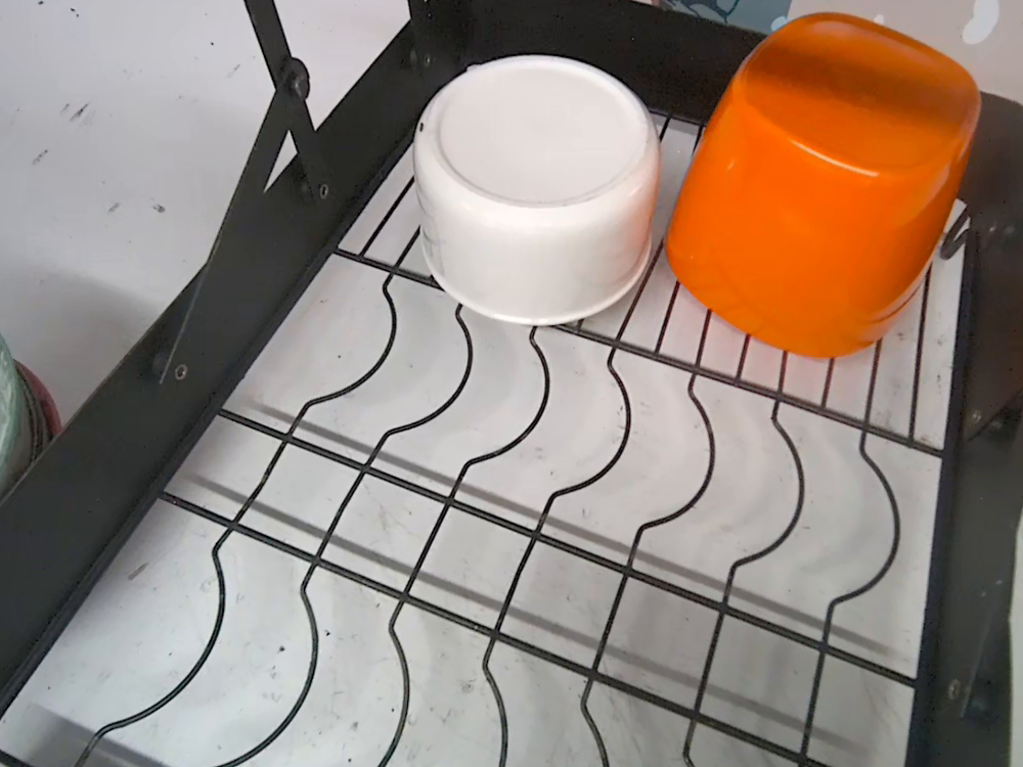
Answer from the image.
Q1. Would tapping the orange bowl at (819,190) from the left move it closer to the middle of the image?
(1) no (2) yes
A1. 1

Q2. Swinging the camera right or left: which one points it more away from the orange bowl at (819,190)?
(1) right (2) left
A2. 2

